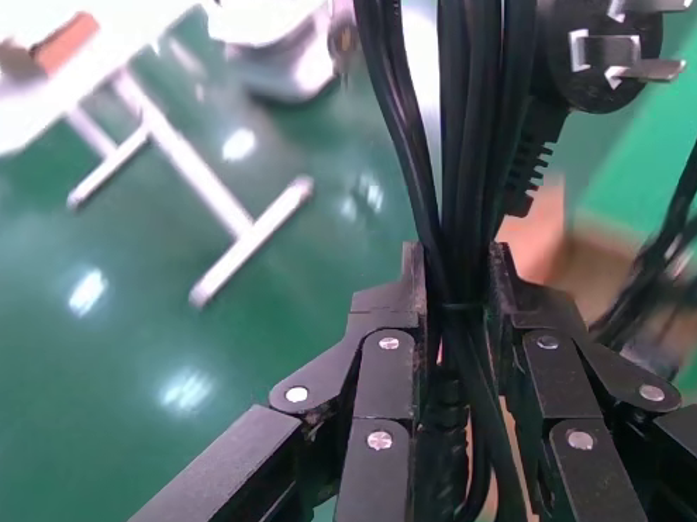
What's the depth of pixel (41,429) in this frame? 170.1 cm
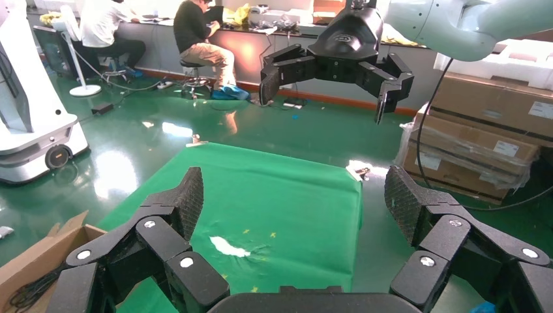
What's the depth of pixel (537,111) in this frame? 163.7 cm
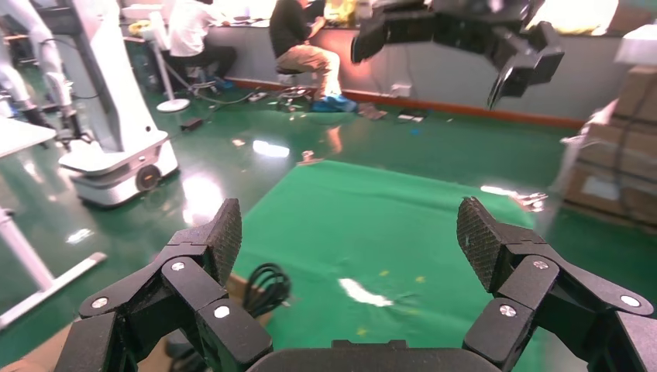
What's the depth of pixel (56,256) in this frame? 178.1 cm
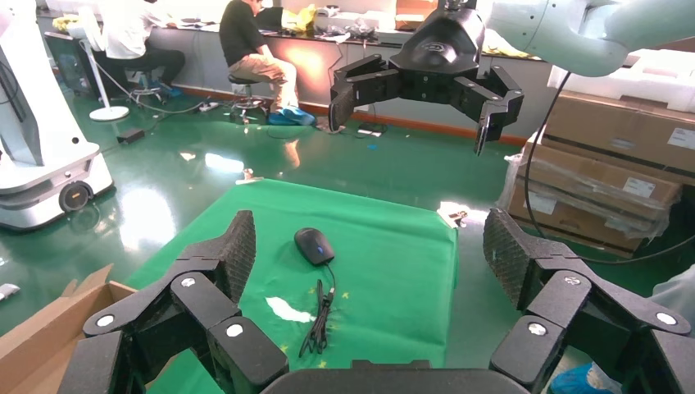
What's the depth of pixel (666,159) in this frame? 168.5 cm
